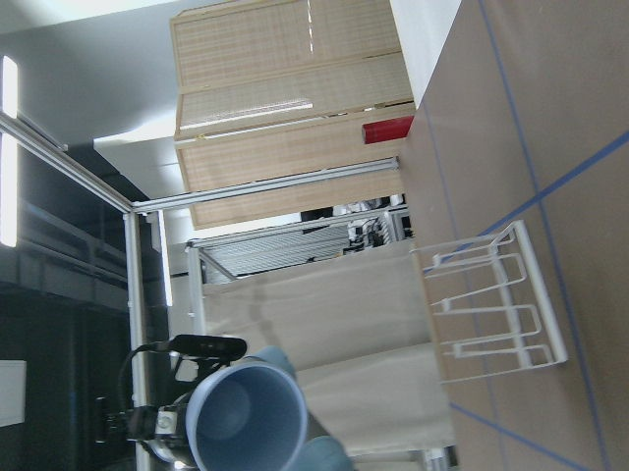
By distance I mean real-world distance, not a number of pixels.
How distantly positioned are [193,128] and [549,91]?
1.677 metres

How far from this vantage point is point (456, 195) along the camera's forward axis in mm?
922

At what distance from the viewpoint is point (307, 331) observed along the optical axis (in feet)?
6.357

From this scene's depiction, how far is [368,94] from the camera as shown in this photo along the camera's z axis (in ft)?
6.690

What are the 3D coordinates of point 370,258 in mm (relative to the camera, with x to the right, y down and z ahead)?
(245, 109, 2005)

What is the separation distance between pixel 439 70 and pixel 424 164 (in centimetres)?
24.5

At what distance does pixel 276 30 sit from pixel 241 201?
83.8 centimetres

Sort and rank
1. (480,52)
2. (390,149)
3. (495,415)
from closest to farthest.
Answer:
(480,52) → (495,415) → (390,149)

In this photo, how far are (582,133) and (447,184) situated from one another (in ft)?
1.460

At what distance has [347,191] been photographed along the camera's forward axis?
201.6 centimetres

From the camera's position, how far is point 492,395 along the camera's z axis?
0.860m

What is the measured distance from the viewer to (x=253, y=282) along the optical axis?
6.400 ft

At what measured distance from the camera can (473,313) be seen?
0.906 meters

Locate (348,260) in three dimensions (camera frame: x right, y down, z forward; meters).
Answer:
(0.148, 0.118, 1.999)

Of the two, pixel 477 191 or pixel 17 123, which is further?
pixel 17 123

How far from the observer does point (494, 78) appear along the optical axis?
2.289 feet

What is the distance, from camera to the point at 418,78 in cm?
143.9

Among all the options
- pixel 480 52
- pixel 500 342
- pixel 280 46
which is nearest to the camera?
pixel 480 52

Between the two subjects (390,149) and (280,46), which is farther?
(280,46)

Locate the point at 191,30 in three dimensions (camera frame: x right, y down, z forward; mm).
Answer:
(-575, -948, 2110)

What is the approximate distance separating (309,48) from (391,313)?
4.163 feet

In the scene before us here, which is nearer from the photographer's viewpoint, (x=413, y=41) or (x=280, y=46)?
(x=413, y=41)

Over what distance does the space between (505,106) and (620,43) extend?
23.5cm
